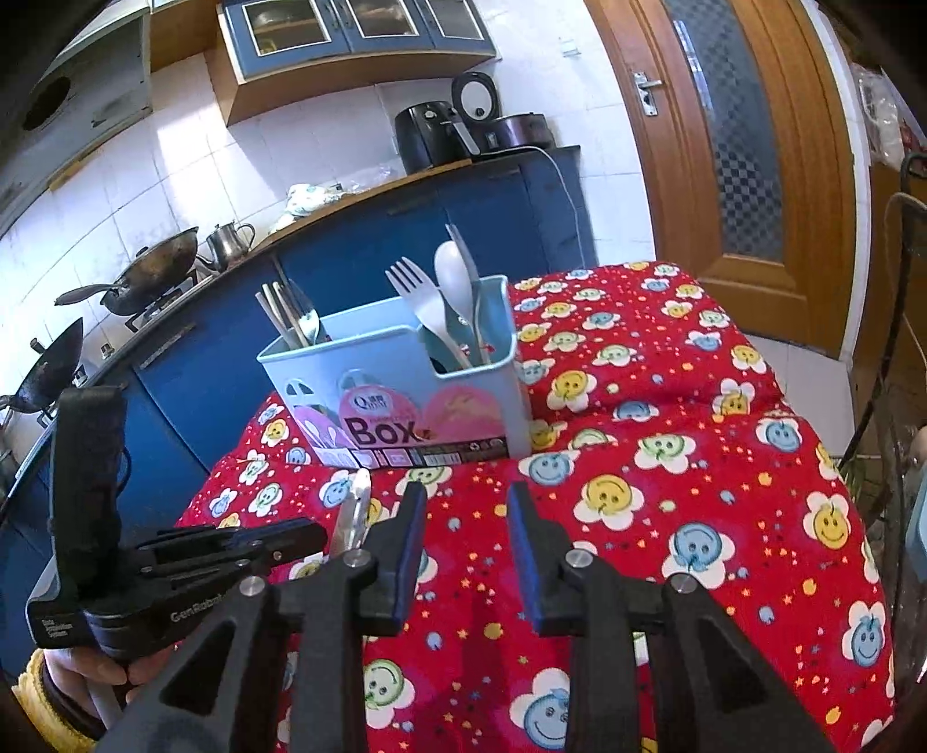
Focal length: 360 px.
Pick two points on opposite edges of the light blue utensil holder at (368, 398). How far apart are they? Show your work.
Real span ≈ 12.6 cm
Edges: (379, 302), (408, 466)
Apparent span = √((408 − 379)² + (466 − 302)²) = 167 px
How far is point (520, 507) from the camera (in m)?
0.106
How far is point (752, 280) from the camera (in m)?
0.945
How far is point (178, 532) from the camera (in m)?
0.152
